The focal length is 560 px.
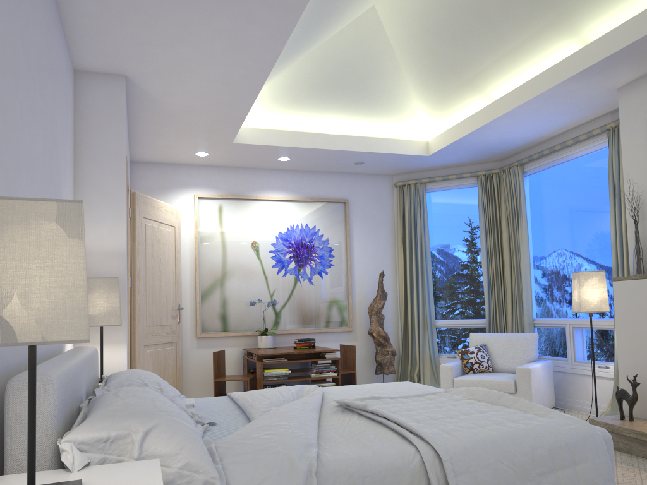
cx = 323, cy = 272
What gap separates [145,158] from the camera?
18.0ft

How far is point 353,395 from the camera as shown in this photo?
282 centimetres

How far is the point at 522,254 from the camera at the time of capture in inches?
219

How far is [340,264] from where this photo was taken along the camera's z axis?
6176 millimetres

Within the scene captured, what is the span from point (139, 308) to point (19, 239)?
3828 mm

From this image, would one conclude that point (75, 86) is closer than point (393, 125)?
Yes

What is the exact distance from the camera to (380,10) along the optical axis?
4.52 meters

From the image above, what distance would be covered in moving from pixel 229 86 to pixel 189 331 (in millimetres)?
2694

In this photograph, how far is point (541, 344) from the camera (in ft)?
17.8

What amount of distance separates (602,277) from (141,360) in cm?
375

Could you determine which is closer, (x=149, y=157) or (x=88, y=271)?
(x=88, y=271)

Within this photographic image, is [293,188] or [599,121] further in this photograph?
[293,188]

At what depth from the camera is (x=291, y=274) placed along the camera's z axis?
5.99m

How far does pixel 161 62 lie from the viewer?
3.42 metres

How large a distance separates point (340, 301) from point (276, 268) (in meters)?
0.80

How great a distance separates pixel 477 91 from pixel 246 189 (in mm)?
2496

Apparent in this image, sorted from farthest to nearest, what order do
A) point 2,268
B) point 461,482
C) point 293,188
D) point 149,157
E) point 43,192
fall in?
point 293,188 → point 149,157 → point 43,192 → point 461,482 → point 2,268

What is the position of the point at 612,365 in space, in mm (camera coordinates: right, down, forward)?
(2385, 771, 4617)

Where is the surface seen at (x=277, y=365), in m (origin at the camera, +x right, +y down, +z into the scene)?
(-0.49, 0.98, 5.88)

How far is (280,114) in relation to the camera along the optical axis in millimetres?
5212

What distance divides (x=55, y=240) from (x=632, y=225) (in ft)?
13.0

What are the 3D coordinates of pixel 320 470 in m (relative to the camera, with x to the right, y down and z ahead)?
(-0.01, 0.59, 1.66)

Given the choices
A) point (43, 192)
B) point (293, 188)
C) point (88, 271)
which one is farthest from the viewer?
point (293, 188)
